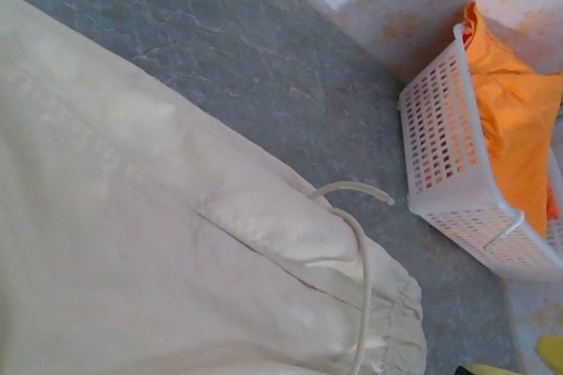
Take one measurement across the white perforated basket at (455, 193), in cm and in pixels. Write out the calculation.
Physical size: about 32.7 cm
Edge pixels: (412, 83), (550, 281)
Apparent size = sqrt((550 - 412)^2 + (281 - 83)^2) = 241 px
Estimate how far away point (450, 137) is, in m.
0.488
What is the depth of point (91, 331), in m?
0.203
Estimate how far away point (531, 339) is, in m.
0.679
